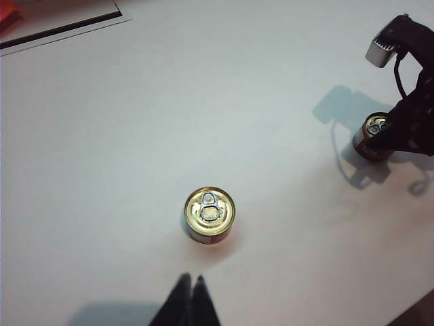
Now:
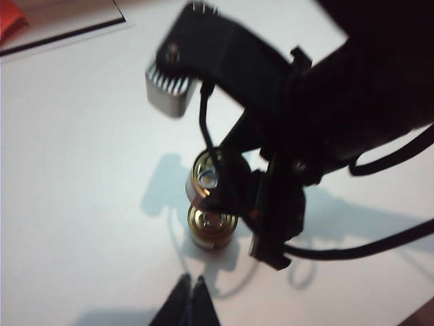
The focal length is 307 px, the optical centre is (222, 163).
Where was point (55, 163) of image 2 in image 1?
[52, 158]
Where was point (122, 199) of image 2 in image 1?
[120, 194]
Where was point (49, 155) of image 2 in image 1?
[45, 150]
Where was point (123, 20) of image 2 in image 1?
[120, 15]
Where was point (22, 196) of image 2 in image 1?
[18, 192]
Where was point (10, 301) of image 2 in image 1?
[8, 296]
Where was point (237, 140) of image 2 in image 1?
moved
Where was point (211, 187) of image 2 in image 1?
moved
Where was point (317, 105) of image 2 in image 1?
moved
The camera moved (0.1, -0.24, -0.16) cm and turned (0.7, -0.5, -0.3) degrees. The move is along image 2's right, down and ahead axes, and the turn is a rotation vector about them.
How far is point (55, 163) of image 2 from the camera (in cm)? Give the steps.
Same point in image 1: (52, 158)
Lens distortion: small
With the camera's turn undone = (52, 158) rotated by (-0.7, 0.5, 0.3) degrees = (56, 161)
Shift in y = 161 − 163 = -2 px, too small to triangulate
Depth ≈ 38.7 cm
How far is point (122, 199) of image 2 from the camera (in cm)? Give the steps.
Same point in image 1: (120, 194)
Lens distortion: small
With the camera's turn undone = (120, 194) rotated by (-0.7, 0.5, 0.3) degrees = (123, 197)
Shift in y = 197 − 199 = -2 px, too small to triangulate
Depth ≈ 36.9 cm
